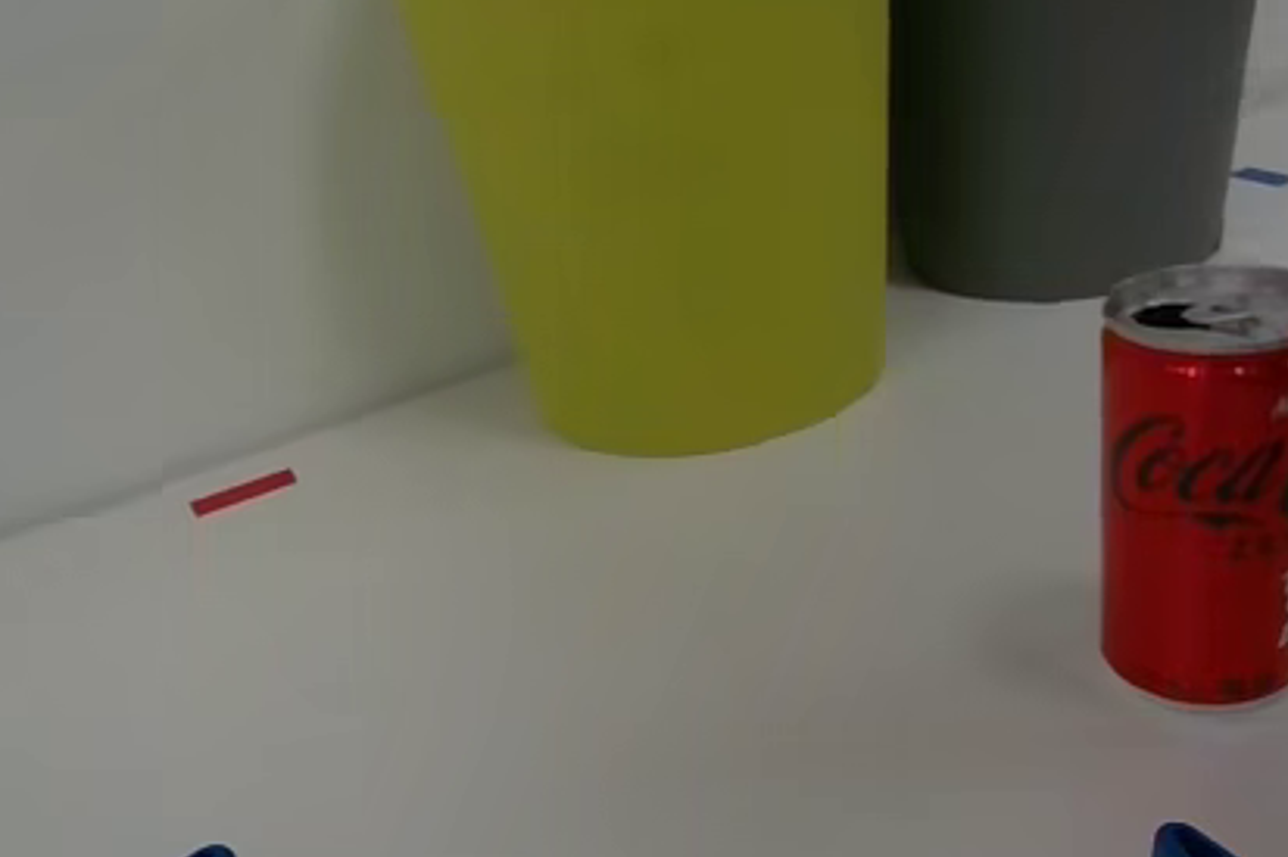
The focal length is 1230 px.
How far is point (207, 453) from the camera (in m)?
0.56
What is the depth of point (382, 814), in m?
0.33
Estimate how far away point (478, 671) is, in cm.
38.3
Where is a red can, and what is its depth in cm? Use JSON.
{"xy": [1211, 416], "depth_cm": 27.2}
